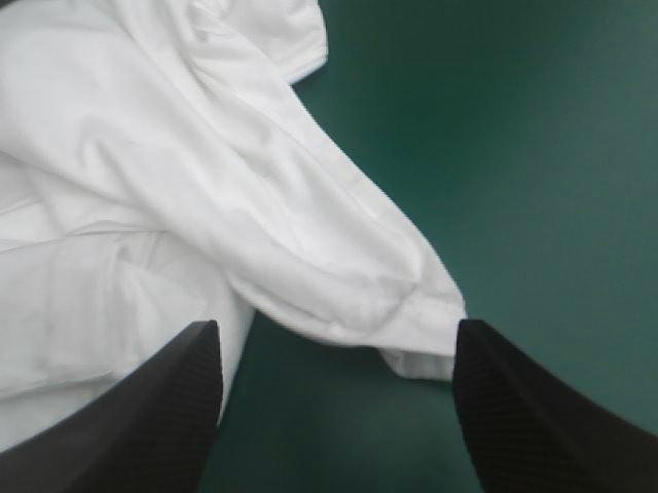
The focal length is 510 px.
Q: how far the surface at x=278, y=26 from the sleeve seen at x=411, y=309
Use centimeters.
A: 18.3 centimeters
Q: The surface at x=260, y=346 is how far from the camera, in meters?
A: 0.219 meters
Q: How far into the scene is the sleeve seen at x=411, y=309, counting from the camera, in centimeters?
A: 20.8 centimeters
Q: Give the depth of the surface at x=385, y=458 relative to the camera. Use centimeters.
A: 19.4 centimeters
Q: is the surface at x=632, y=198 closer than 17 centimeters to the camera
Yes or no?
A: No
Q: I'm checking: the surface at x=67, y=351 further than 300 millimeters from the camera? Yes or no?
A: No
